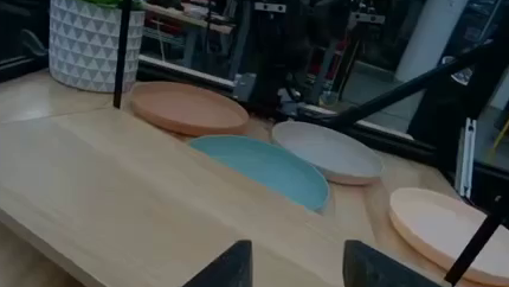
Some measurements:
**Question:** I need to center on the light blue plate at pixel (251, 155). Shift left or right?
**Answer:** left

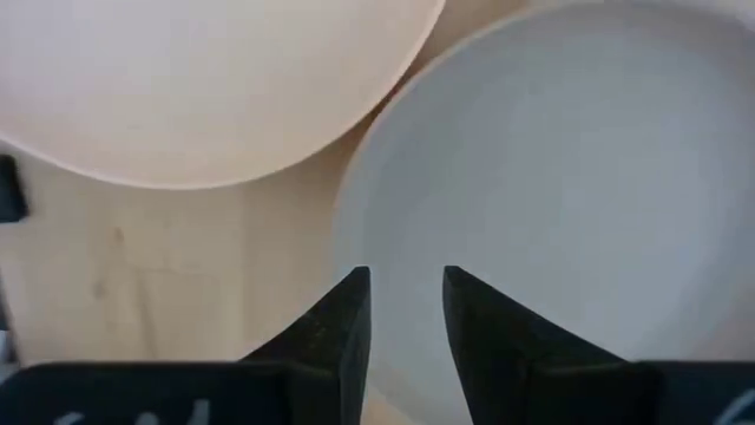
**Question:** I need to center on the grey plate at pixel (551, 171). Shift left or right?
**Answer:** right

